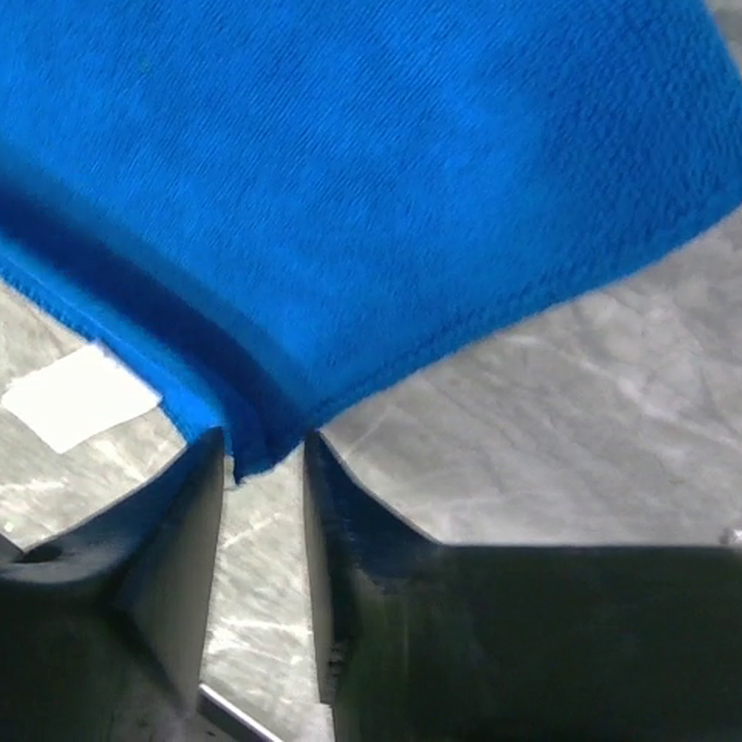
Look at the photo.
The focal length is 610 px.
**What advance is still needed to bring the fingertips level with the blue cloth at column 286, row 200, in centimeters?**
2.2 cm

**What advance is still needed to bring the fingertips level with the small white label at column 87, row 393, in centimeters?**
3.7 cm

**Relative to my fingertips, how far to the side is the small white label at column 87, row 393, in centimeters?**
left 5.8 cm

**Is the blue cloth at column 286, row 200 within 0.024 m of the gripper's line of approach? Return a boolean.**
false

